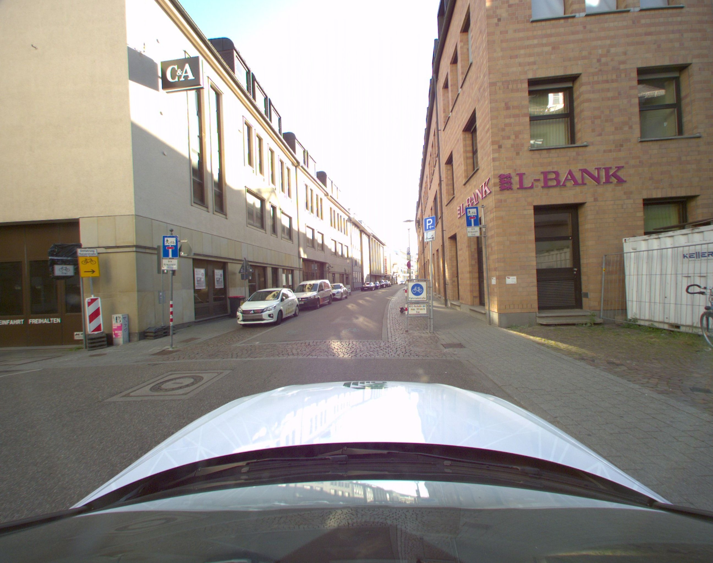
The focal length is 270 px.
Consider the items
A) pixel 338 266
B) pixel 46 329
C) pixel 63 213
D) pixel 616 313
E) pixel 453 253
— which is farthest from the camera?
pixel 338 266

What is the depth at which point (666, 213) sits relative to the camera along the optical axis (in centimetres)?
820

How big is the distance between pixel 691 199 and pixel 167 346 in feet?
51.6

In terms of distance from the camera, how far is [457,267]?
1355 cm

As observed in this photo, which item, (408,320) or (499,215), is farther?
(408,320)

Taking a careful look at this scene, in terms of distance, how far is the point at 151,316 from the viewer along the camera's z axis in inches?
353

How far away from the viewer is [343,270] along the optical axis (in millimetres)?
38359

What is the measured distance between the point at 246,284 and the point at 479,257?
1196cm

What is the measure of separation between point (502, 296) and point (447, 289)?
6350mm

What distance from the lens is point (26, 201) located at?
342 inches

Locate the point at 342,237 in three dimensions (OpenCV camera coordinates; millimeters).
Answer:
(-2716, -6090, 38797)

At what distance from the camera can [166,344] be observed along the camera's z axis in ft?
26.4

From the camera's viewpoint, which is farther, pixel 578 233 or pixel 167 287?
pixel 167 287

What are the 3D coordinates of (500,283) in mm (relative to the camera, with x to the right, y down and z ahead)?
(4182, 92, 8015)

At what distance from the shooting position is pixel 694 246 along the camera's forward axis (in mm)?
5728

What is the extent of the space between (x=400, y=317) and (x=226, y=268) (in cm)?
885

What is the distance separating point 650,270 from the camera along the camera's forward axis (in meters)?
6.62

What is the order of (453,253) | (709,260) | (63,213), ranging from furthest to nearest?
(453,253)
(63,213)
(709,260)

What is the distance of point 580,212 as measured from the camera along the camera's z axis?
8058 mm

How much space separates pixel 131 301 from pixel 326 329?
6236 mm

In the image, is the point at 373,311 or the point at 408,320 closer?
the point at 408,320

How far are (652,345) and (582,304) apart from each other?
302 cm

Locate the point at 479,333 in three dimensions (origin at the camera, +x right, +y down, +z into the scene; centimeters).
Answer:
(322, 146, 730)
